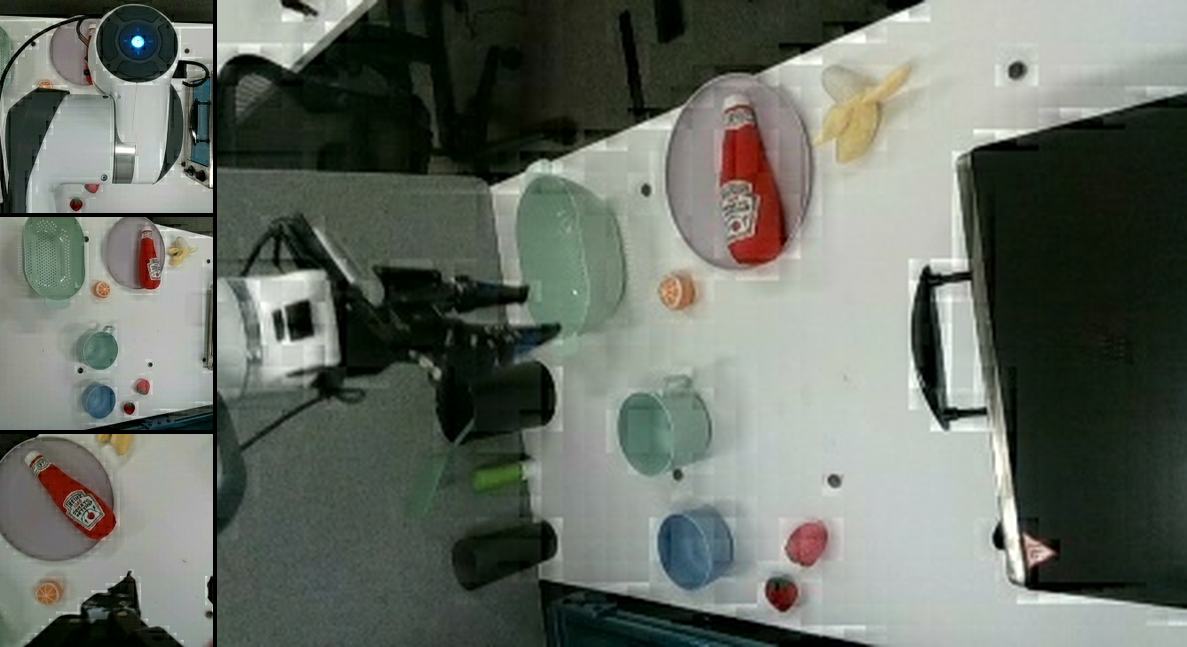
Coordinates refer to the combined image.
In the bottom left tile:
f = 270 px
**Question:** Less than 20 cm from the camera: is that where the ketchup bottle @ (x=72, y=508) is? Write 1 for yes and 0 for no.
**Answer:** 0

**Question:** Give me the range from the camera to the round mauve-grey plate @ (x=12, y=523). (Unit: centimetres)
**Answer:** 58.6

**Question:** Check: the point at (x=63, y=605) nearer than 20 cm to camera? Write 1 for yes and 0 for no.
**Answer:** 0

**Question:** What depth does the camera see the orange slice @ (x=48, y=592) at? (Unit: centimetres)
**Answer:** 55.5

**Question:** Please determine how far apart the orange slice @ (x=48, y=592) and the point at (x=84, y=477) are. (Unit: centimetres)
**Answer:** 24.7

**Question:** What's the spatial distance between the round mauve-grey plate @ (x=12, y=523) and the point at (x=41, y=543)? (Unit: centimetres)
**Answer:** 7.3

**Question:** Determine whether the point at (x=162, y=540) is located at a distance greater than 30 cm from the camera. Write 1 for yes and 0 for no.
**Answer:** 1

